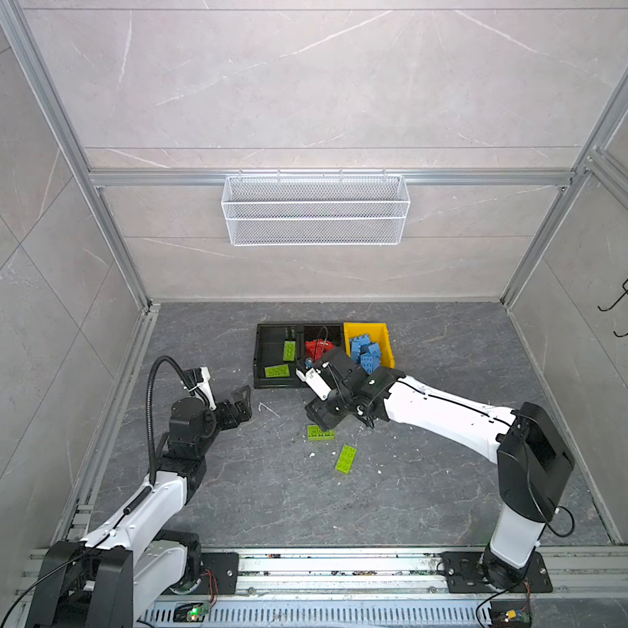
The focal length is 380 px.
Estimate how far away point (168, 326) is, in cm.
117.2
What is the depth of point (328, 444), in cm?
92.3
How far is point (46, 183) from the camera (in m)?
0.821
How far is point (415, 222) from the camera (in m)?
1.052
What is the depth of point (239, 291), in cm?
124.8
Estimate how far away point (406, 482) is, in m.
0.867
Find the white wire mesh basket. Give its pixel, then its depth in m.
(268, 217), 1.025 m
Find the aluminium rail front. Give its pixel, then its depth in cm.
(341, 588), 74.1 cm
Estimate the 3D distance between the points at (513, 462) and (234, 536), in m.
0.593
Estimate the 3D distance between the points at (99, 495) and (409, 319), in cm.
94.4
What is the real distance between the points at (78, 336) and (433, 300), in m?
1.015
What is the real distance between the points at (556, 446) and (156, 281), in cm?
111.9
